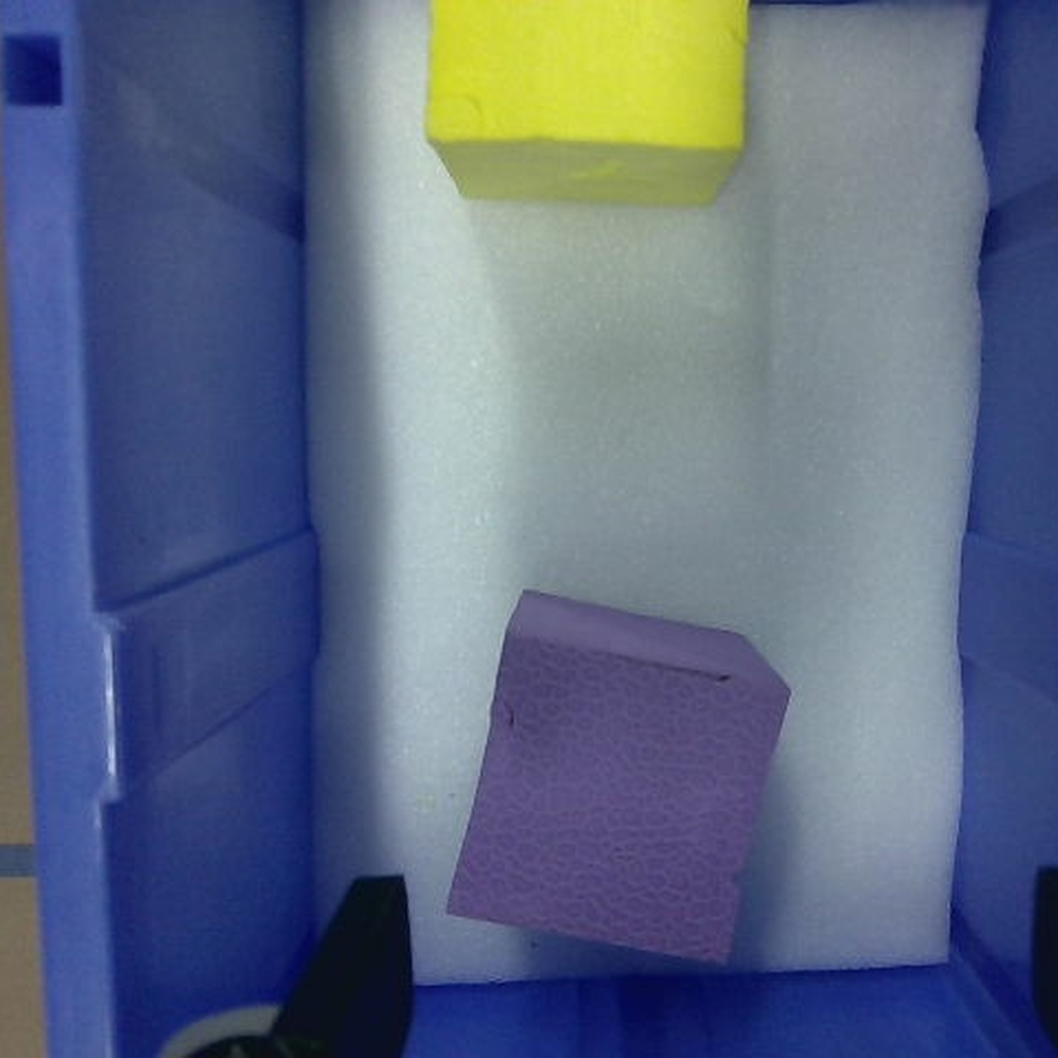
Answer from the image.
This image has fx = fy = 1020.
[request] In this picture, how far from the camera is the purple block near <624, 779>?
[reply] ~0.213 meters
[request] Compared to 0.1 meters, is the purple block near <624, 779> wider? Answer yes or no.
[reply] No
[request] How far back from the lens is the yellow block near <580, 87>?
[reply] ~0.198 meters
